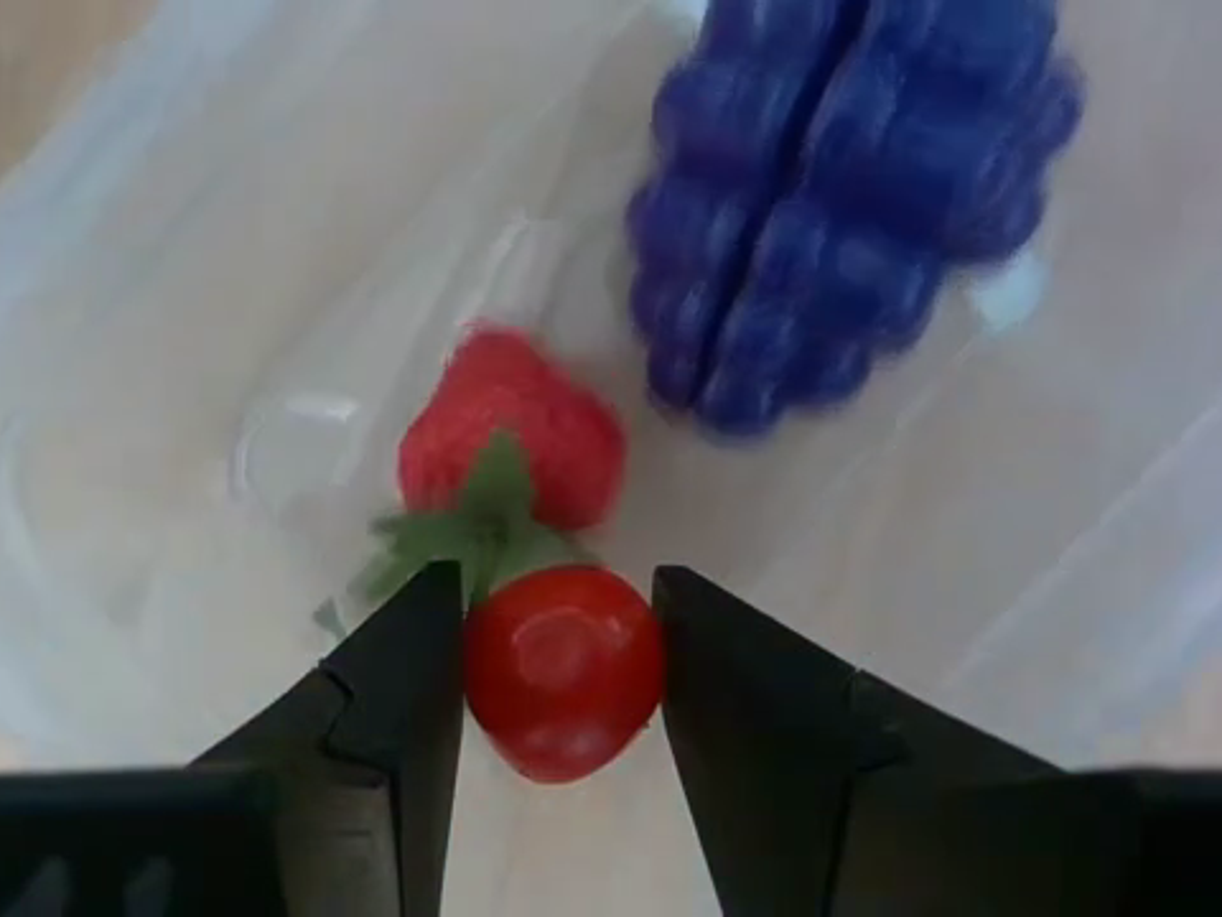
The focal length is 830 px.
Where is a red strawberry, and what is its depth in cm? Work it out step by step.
Location: (507, 393)
Opposite edges: (420, 414), (624, 441)
Apparent size = sqrt((624 - 420)**2 + (441 - 414)**2) = 206 px
True size ~ 2.9 cm
Depth = focal length * true size / apparent size = 830 * 2.9 / 206 = 11.7 cm
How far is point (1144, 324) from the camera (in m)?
0.132
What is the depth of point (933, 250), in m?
0.096
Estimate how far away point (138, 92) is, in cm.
13.9
